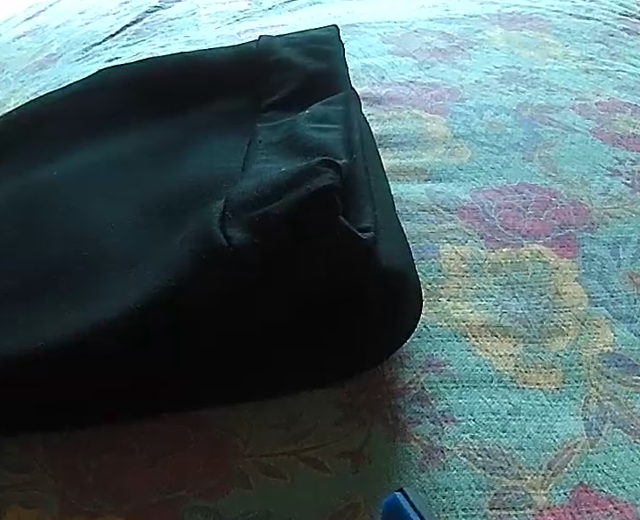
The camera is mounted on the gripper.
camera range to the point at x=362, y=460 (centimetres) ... 16.8
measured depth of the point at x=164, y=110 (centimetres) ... 27.9
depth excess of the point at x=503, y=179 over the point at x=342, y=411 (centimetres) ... 9.9
